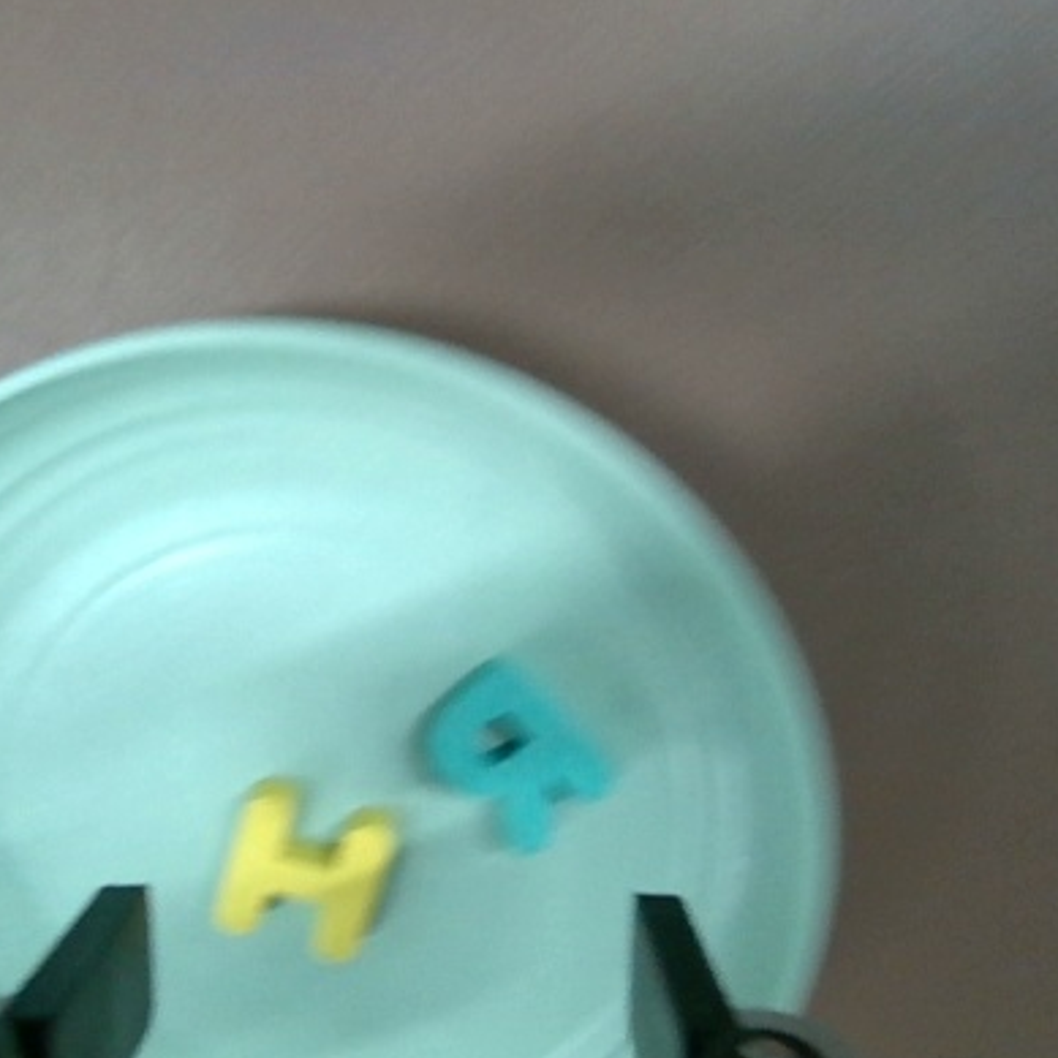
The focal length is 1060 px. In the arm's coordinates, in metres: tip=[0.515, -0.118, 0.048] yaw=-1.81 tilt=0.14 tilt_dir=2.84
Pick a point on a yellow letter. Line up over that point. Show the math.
Yellow letter: at (270, 866)
Going straight down, the gripper lands at: (407, 825)
Error right in the picture ≈ -0.026 m
Error up in the picture ≈ -0.005 m
Picture right, in the arm's axes = (cos(yaw), sin(yaw)) = (cos(-1.81), sin(-1.81)) = (-0.237, -0.972)
Picture up, in the arm's axes = (-sin(yaw), cos(yaw)) = (0.972, -0.237)
Move = error right × picture right + error up × picture up = -0.026 × (-0.237, -0.972) + (-0.005) × (0.972, -0.237) = (0.001, 0.026) m
Goal = tip + move = (0.515, -0.118) + (0.001, 0.026) = (0.516, -0.092) m
Distance to move = √(0.001² + 0.026²) = 0.026 m
Lined up to begin with (within 0.02 m)? 0.026 ≥ 0.02, so no
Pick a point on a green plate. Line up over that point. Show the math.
Green plate: at (197, 561)
Going straight down, the gripper lands at: (407, 825)
Error right in the picture ≈ -0.038 m
Error up in the picture ≈ 0.055 m
Picture right, in the arm's axes = (cos(yaw), sin(yaw)) = (cos(-1.81), sin(-1.81)) = (-0.237, -0.972)
Picture up, in the arm's axes = (-sin(yaw), cos(yaw)) = (0.972, -0.237)
Move = error right × picture right + error up × picture up = -0.038 × (-0.237, -0.972) + 0.055 × (0.972, -0.237) = (0.062, 0.024) m
Goal = tip + move = (0.515, -0.118) + (0.062, 0.024) = (0.577, -0.094) m
Distance to move = √(0.062² + 0.024²) = 0.066 m
Lined up to begin with (within 0.02 m)? 0.066 ≥ 0.02, so no
